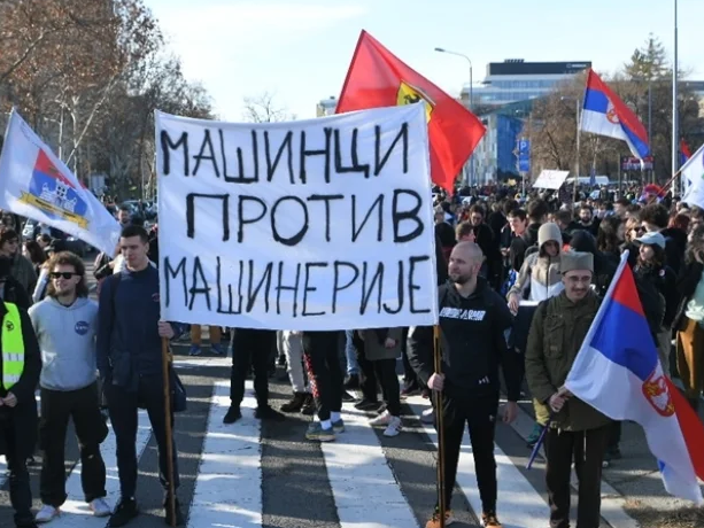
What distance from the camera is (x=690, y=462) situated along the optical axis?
6.16 metres

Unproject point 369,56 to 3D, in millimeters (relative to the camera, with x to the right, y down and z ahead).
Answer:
(148, -1848, 9104)

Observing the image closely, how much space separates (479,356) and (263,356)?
3.93 m

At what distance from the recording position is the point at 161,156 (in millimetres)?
6466

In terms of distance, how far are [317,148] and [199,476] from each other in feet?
9.80

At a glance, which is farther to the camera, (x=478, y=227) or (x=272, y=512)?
(x=478, y=227)

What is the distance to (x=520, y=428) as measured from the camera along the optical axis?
937 cm

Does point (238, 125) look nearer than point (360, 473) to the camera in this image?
Yes

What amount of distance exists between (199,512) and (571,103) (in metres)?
69.3

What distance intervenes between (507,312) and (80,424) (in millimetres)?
2926

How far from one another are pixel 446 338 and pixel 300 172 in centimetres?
138

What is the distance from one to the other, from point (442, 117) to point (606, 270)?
204cm

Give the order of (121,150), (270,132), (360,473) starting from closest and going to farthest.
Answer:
(270,132) < (360,473) < (121,150)

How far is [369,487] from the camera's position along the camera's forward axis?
7532 mm

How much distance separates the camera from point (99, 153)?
2906 inches

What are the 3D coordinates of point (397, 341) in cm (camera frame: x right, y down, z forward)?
(42, 71, 937)

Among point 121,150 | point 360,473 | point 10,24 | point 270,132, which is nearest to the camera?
point 270,132

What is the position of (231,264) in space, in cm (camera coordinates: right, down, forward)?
(-77, 0, 641)

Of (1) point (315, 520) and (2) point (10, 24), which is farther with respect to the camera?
(2) point (10, 24)

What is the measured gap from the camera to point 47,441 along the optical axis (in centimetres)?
676

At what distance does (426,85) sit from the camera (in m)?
9.38

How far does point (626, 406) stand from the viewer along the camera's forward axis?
5.97m

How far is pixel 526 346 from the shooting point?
6.35 meters
